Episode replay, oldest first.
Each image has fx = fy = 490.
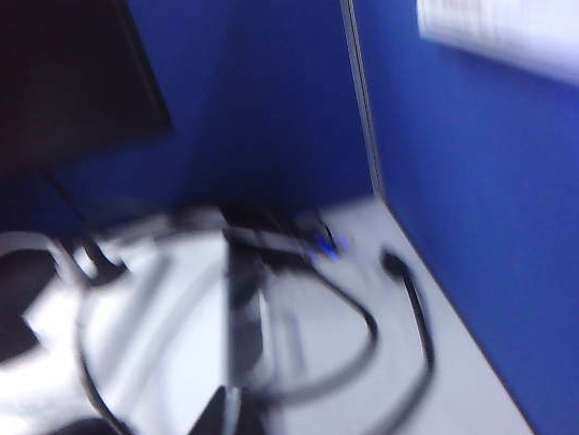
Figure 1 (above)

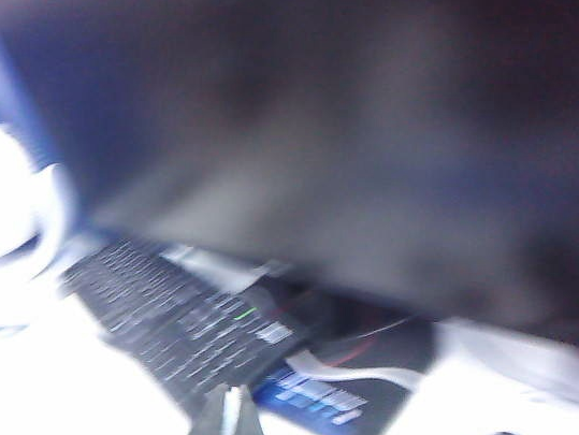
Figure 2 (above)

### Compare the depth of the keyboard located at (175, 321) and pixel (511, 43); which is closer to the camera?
Pixel (511, 43)

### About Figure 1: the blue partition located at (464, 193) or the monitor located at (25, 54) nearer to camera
The blue partition

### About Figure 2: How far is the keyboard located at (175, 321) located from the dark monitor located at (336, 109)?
Around 15.3 inches

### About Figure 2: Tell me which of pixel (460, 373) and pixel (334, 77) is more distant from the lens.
Pixel (460, 373)

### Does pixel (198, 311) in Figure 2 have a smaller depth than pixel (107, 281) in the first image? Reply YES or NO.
NO

